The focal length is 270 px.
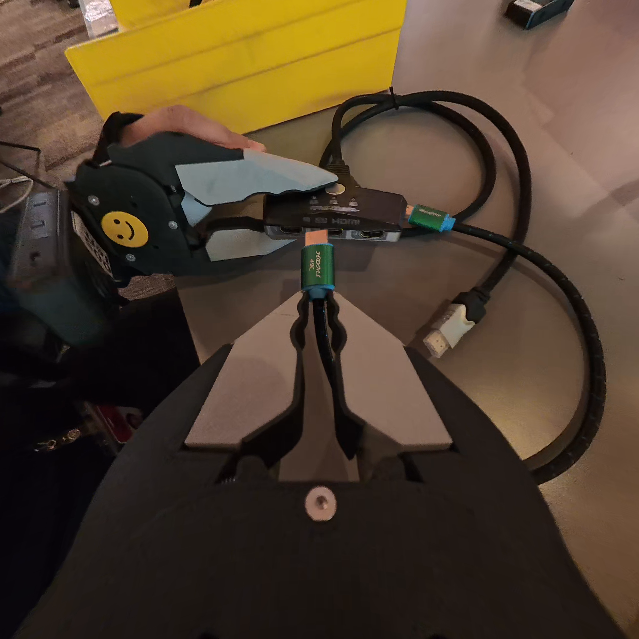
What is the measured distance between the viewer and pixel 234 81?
248mm

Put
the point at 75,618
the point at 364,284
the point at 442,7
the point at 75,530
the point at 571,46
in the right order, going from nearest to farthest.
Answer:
the point at 75,618
the point at 364,284
the point at 75,530
the point at 571,46
the point at 442,7

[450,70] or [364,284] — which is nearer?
[364,284]

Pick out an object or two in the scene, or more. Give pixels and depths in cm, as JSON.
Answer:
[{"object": "green HDMI plug", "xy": [317, 266], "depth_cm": 15.0}, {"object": "yellow box", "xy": [242, 62], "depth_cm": 23.6}, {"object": "dark HDMI switch", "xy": [331, 208], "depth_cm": 17.5}, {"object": "table", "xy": [518, 103], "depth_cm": 26.0}, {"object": "white plug", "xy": [450, 329], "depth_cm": 17.6}]

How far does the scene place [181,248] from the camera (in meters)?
0.19

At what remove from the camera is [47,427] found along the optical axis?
268mm

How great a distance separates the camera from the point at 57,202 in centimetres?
15.2

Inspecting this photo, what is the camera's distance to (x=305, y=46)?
237mm

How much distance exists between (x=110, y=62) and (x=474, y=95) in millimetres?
330

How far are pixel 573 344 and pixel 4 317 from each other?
518mm

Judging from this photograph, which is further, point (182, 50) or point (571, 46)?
point (571, 46)

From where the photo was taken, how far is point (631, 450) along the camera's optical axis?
0.15m

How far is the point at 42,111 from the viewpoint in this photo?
1.84m

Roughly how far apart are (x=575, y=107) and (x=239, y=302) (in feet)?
1.16

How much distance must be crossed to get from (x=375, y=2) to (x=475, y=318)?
0.885ft

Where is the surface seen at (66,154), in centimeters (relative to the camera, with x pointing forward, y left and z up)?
(161.8, 152.6, 99.6)

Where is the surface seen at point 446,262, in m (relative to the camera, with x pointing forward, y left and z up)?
(0.213, -0.100, 0.045)

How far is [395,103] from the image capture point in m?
0.27
